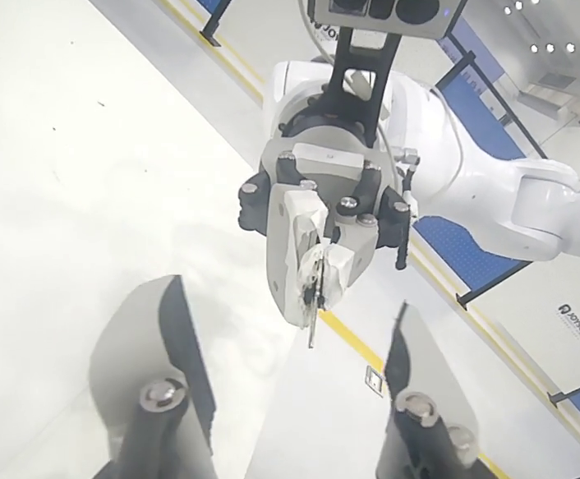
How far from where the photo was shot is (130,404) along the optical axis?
0.082 m

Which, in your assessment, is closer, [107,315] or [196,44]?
[107,315]

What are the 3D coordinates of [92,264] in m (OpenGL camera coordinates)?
(-0.176, -0.022, -0.354)

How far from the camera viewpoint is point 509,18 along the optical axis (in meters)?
6.210

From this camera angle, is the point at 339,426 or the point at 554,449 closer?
the point at 339,426

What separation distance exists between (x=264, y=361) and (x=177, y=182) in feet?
0.854

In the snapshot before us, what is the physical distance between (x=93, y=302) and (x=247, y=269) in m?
0.226

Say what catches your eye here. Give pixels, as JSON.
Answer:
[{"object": "key", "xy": [315, 290]}]

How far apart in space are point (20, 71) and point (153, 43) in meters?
2.347

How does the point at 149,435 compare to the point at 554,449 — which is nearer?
the point at 149,435

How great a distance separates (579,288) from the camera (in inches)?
129.68

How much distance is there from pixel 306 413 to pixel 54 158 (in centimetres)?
120.6

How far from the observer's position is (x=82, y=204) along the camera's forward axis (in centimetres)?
39.4

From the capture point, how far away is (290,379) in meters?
1.411

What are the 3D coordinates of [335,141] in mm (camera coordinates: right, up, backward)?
(29, 60, -260)

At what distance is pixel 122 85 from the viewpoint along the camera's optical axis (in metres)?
0.590

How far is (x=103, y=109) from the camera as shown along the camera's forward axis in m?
0.523

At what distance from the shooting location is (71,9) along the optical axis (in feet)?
2.068
